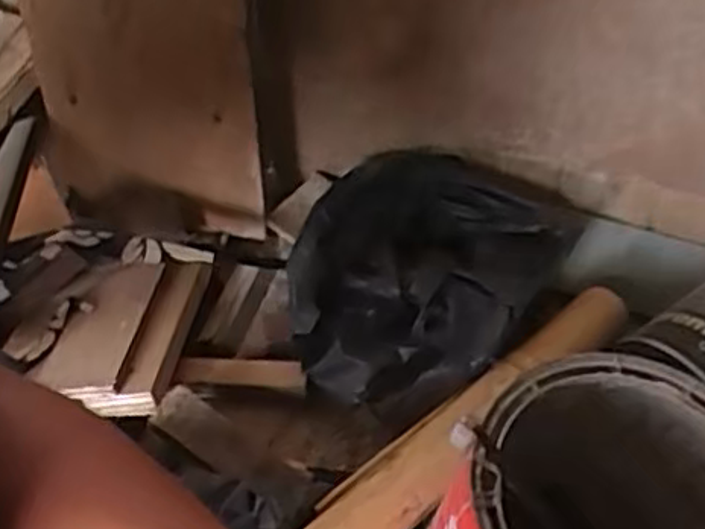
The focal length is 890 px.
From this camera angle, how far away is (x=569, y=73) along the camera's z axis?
631 mm

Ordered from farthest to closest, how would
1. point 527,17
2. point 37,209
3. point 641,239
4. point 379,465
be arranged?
point 37,209 → point 641,239 → point 527,17 → point 379,465

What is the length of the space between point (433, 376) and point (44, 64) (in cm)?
38.6

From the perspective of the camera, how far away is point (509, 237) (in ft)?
2.116

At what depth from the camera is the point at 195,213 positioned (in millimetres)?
740

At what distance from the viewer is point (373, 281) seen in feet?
2.124

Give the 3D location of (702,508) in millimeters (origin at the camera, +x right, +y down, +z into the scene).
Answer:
(187, 131, 486)

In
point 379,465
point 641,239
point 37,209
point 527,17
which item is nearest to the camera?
point 379,465

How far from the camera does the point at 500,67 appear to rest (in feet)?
2.113

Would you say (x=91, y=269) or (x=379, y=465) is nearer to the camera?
(x=379, y=465)

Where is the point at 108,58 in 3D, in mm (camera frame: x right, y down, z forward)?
(-181, -152, 663)

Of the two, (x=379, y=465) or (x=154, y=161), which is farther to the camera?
(x=154, y=161)

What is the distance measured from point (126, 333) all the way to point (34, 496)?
38.1 centimetres

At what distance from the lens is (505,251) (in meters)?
0.646

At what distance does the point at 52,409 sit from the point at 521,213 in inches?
16.12

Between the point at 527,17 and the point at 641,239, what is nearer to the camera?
the point at 527,17

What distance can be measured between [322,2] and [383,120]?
10.5 centimetres

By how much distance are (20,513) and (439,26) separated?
455 millimetres

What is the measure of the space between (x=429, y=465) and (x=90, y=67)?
0.390 m

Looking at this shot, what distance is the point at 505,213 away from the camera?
25.50 inches

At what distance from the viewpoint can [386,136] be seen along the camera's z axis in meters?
0.714

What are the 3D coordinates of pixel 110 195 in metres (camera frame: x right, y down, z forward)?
(-0.207, -0.059, 0.756)

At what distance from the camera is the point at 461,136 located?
27.21 inches
